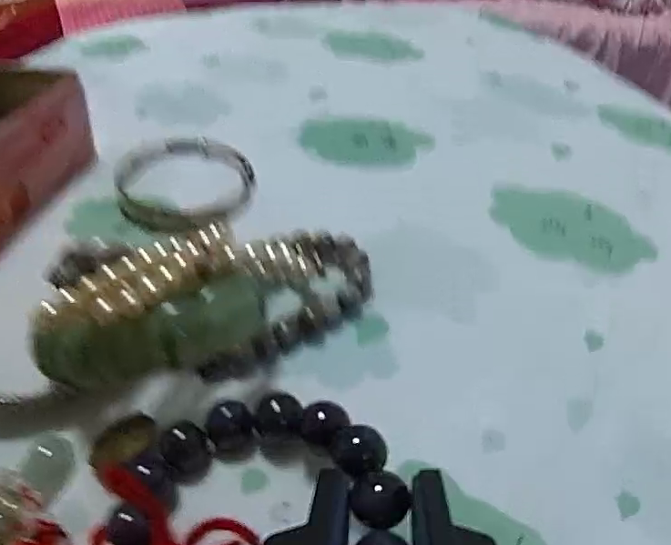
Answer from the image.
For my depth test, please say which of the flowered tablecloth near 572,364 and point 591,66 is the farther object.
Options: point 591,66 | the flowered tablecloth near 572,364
point 591,66
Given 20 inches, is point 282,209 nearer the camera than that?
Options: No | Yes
Yes
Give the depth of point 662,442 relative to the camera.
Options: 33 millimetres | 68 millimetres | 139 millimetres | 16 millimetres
139 millimetres
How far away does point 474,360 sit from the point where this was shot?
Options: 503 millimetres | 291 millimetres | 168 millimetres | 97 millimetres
168 millimetres
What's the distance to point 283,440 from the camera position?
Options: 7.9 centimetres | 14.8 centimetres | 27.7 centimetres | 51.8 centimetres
14.8 centimetres
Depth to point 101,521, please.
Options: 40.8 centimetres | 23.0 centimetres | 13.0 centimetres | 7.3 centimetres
13.0 centimetres
